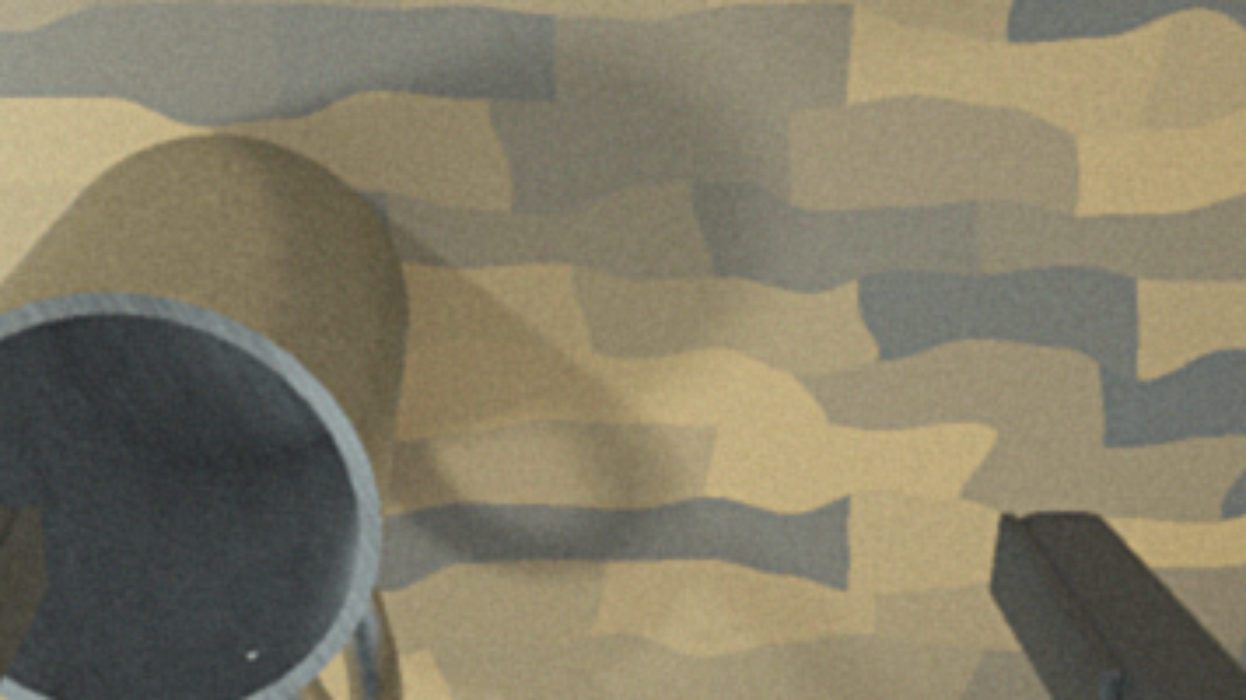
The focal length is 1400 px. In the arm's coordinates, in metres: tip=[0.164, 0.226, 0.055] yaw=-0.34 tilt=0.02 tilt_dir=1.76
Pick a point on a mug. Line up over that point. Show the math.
Mug: pixel (187, 449)
Where the gripper would land: (502, 170)
Error right in the image ~ -0.061 m
Error up in the image ~ -0.056 m
Image right, in the arm's axes = (cos(yaw), sin(yaw)) = (cos(-0.34), sin(-0.34)) = (0.943, -0.333)
Image up, in the arm's axes = (-sin(yaw), cos(yaw)) = (0.333, 0.943)
Move = error right * image right + error up * image up = -0.061 * (0.943, -0.333) + (-0.056) * (0.333, 0.943) = (-0.076, -0.032) m
Goal = tip + move = (0.164, 0.226) + (-0.076, -0.032) = (0.088, 0.194) m
Length of the move = sqrt((-0.076)**2 + (-0.032)**2) = 0.082 m
Lined up before the move (within 0.02 m)? 0.082 >= 0.02, so no
